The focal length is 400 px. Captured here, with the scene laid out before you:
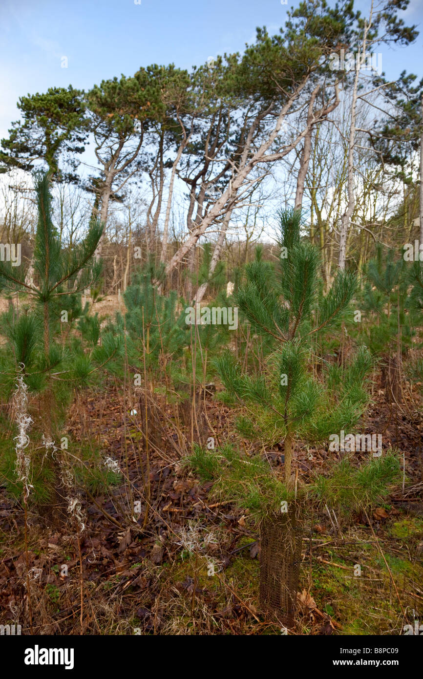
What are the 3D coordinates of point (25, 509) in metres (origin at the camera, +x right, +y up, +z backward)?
(-0.78, -0.72, -1.70)

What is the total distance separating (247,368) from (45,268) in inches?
73.7

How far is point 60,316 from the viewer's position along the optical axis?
3.55m

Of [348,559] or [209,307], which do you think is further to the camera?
[209,307]

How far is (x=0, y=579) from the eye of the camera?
2666mm

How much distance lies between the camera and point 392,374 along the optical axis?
5.01 m

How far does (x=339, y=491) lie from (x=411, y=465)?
7.56 ft

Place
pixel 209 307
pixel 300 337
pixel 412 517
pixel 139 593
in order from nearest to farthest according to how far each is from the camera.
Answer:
pixel 300 337
pixel 139 593
pixel 412 517
pixel 209 307

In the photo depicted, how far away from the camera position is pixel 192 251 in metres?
10.4

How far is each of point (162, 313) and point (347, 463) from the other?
2.97 meters

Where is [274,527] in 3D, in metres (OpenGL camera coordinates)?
(0.33, -0.98, -2.09)

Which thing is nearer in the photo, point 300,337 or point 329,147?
point 300,337

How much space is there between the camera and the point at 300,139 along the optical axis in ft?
36.4

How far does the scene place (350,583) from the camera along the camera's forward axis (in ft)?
7.98

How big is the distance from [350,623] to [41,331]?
8.80 feet

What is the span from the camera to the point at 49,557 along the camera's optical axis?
2.81 m

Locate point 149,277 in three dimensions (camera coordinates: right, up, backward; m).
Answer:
(-0.67, 0.67, -4.32)

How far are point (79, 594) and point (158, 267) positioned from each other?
4080 millimetres

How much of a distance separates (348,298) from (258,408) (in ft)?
2.34

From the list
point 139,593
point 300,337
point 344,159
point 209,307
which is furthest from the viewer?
point 344,159

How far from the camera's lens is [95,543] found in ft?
9.81

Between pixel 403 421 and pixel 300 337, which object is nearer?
pixel 300 337

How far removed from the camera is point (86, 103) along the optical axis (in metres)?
13.2
